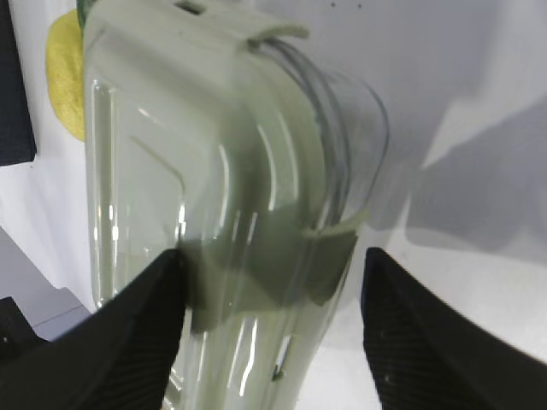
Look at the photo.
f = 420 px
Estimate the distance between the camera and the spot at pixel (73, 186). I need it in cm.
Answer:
35.3 cm
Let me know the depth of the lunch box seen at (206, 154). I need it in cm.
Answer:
9.4 cm
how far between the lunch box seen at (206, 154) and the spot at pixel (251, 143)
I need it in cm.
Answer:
1.1 cm
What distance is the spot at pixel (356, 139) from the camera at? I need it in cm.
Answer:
14.2 cm
